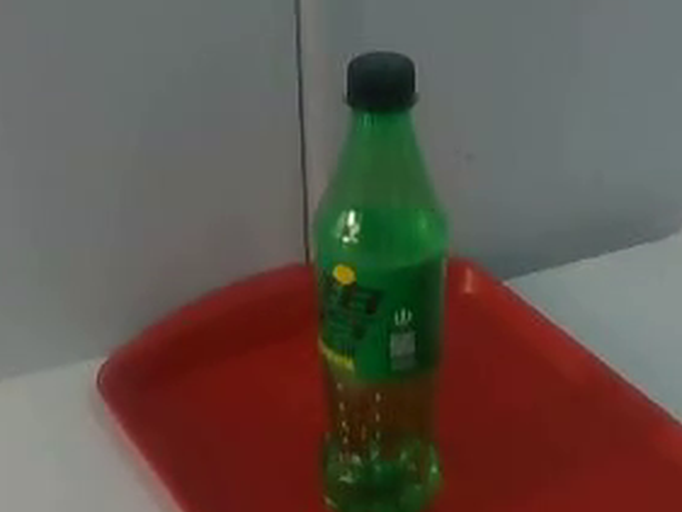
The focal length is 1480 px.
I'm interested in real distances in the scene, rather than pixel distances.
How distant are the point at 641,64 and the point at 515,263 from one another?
0.15 metres

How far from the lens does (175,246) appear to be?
851 millimetres

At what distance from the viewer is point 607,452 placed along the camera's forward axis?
2.565 feet

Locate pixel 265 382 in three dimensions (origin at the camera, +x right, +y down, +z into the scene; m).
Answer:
(-0.043, 0.072, 0.842)

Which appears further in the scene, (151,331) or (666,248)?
(666,248)

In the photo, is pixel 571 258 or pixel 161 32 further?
pixel 571 258

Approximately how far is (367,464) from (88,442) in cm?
17.1

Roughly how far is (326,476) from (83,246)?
0.648 feet

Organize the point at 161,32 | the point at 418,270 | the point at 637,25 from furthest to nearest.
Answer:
the point at 637,25, the point at 161,32, the point at 418,270

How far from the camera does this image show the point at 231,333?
0.86 meters

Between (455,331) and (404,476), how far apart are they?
176mm

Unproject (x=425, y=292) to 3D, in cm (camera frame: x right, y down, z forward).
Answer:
(3.8, 1.6, 66.2)

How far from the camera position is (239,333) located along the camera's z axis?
863mm

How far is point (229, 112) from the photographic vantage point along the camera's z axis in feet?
2.70

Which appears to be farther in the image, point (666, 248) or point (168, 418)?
point (666, 248)

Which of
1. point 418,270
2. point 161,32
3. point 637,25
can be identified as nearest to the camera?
point 418,270

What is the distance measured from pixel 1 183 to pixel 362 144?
236 millimetres

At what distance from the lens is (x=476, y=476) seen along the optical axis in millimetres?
766

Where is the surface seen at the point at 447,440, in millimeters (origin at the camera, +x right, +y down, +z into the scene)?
(57, 99, 794)

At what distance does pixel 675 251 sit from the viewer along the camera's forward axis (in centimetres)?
96.6

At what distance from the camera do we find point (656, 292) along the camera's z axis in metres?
0.92

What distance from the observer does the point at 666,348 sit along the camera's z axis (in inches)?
34.26

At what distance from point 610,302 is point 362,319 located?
0.29 metres
